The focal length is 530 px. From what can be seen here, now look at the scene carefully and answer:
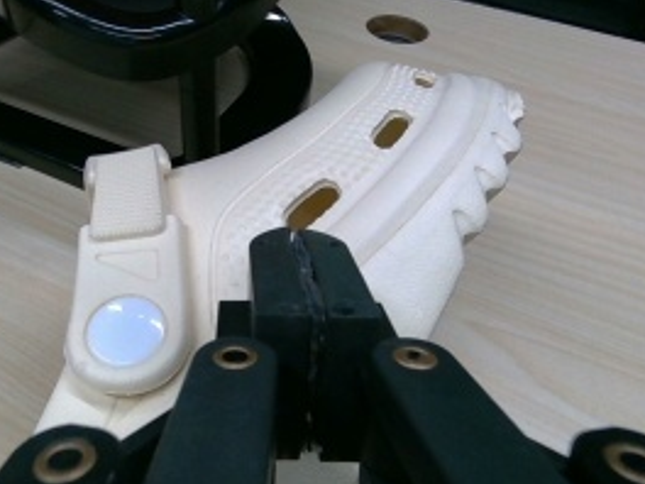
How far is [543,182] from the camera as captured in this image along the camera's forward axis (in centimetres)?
32.3

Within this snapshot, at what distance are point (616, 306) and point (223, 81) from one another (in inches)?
10.16

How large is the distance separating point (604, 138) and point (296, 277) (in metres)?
0.334

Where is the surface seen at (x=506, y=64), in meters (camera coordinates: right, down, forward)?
(0.135, -0.132, 0.416)

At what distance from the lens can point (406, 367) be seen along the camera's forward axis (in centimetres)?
7.1

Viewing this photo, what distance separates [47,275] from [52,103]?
0.138 metres

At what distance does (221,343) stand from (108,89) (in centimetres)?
30.6

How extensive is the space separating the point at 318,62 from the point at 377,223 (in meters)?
0.274

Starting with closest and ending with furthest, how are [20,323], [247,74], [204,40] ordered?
1. [204,40]
2. [20,323]
3. [247,74]

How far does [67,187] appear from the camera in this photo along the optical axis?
0.266 meters

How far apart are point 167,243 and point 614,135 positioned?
337 mm

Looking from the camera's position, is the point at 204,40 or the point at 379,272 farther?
the point at 204,40

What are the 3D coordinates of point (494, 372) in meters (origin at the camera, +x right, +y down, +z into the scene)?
(0.070, 0.054, 0.230)

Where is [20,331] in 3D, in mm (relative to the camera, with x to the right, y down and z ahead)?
(-126, 38, 207)

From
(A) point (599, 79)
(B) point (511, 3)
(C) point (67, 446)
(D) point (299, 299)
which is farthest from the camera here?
(B) point (511, 3)

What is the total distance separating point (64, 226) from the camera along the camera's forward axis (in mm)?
248

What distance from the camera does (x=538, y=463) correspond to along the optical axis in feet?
0.186

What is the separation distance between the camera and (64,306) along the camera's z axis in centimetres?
21.8

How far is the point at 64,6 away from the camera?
179mm

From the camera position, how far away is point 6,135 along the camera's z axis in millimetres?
272

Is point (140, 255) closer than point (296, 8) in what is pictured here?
Yes

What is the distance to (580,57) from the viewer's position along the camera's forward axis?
43.6cm

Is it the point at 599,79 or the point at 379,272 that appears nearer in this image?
the point at 379,272
